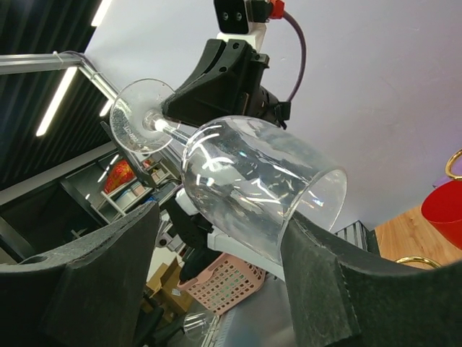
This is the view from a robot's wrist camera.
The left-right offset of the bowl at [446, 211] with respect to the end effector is 0.31 metres right.
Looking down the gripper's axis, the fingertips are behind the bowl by 0.12 metres.
